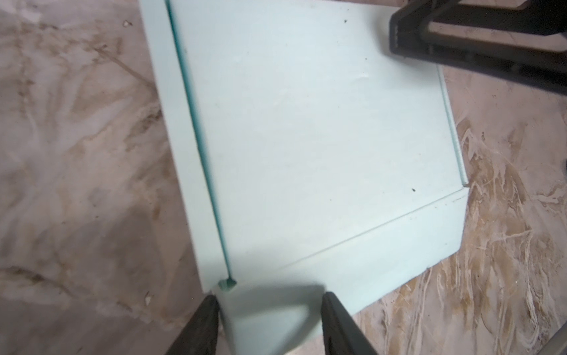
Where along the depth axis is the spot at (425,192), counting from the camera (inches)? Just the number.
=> 4.9
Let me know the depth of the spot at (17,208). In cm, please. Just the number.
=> 8.3
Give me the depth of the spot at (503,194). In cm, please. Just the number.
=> 24.6
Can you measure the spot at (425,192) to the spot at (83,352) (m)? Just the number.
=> 0.172
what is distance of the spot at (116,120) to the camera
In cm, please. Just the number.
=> 10.2
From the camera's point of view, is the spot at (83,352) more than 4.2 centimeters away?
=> yes
